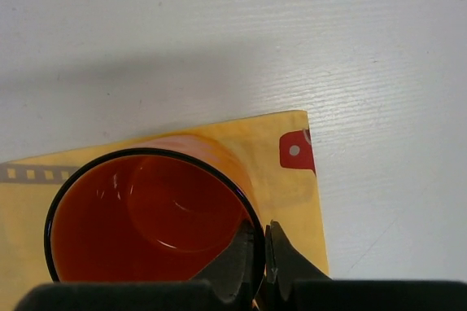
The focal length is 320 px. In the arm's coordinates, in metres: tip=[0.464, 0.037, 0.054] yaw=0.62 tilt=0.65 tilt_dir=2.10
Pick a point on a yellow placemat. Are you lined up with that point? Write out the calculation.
Yellow placemat: pixel (268, 142)
Going straight down, the gripper lands at: (254, 195)
Offset right in the picture ≈ 0.009 m
Offset up in the picture ≈ 0.034 m
Picture right, in the arm's axes = (cos(yaw), sin(yaw)) = (cos(0.62), sin(0.62)) = (0.814, 0.581)
Picture up, in the arm's axes = (-sin(yaw), cos(yaw)) = (-0.581, 0.814)
Move = offset right · picture right + offset up · picture up = 0.009 · (0.814, 0.581) + 0.034 · (-0.581, 0.814) = (-0.012, 0.033) m
Goal = tip + move = (0.464, 0.037) + (-0.012, 0.033) = (0.452, 0.070) m
Length of the move = √((-0.012)² + 0.033²) = 0.035 m
Lined up (within 0.02 m)? 0.035 ≥ 0.02, so no
